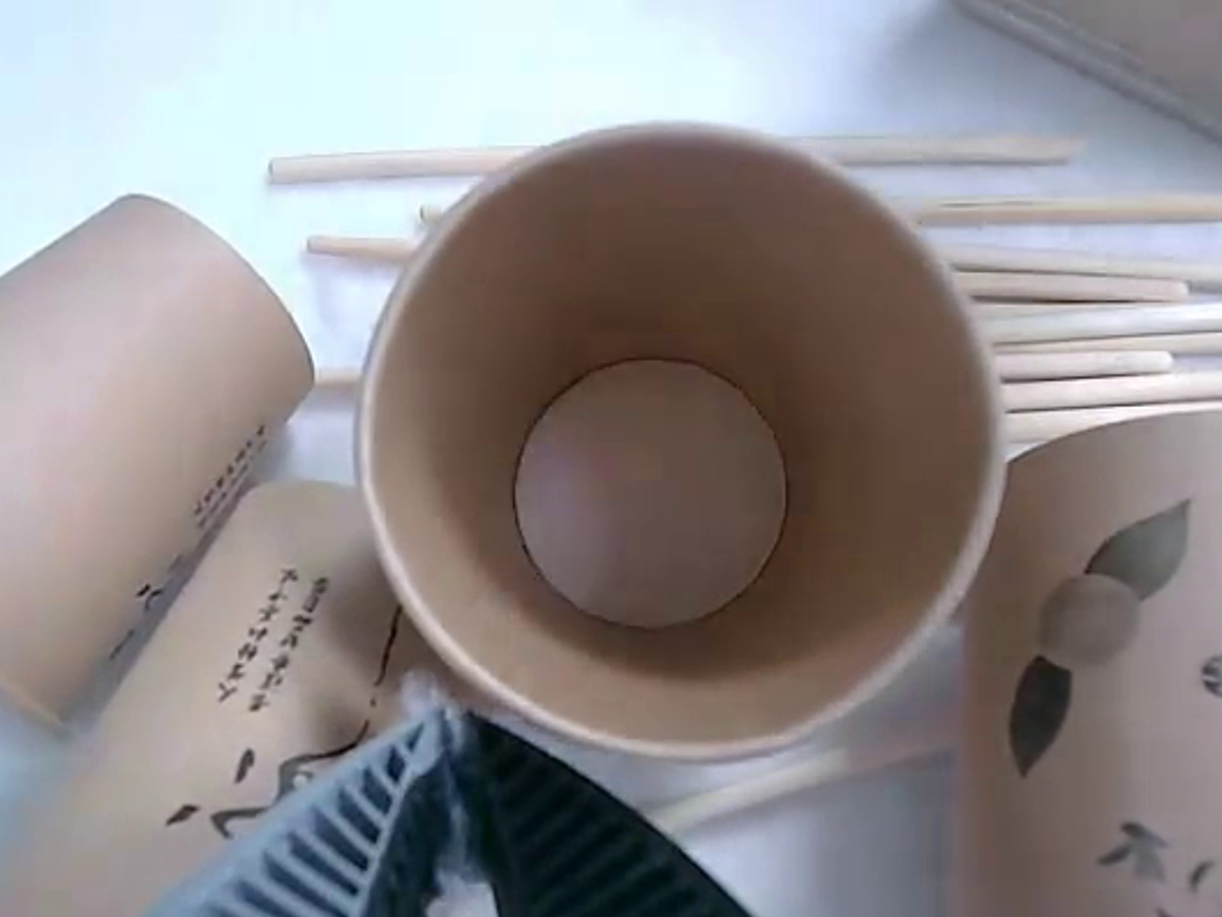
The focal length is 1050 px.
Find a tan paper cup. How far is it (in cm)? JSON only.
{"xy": [666, 356], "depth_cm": 20.0}
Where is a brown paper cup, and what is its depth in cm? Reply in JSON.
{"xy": [10, 483], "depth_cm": 15.9}
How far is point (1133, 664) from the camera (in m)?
0.132
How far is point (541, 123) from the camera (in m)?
0.231
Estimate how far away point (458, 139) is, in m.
0.232
